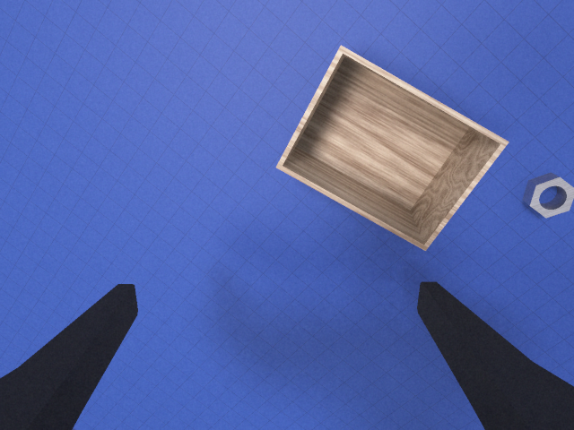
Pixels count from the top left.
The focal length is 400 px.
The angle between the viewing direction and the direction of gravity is 22°.
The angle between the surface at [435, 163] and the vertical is 89°.
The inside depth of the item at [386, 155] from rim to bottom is 39 mm.
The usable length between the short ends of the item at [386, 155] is 61 mm.
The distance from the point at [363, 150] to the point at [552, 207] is 85 mm.
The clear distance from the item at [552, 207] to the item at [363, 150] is 34 mm.
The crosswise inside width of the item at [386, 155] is 44 mm.
